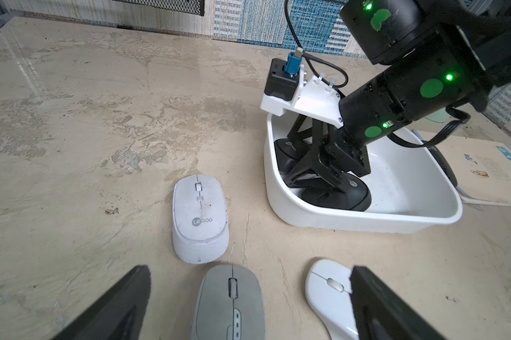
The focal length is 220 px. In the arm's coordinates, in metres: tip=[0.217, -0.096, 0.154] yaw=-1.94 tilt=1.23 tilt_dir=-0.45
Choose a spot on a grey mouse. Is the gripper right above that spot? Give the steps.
Grey mouse: at (229, 309)
Going straight down, the gripper lands at: (224, 319)
Offset right in the picture ≈ 0.003 m
Offset up in the picture ≈ 0.008 m
Picture right, in the arm's axes = (cos(yaw), sin(yaw)) = (cos(-1.94), sin(-1.94)) = (-0.361, -0.933)
Picture up, in the arm's axes = (-sin(yaw), cos(yaw)) = (0.933, -0.361)
Move = offset right × picture right + offset up × picture up = 0.003 × (-0.361, -0.933) + 0.008 × (0.933, -0.361) = (0.006, -0.006) m
Target = tip + move = (0.217, -0.096) + (0.006, -0.006) = (0.223, -0.102) m
Distance to move = √(0.006² + (-0.006)²) = 0.008 m
Lined up (within 0.02 m)? 0.008 < 0.02, so yes
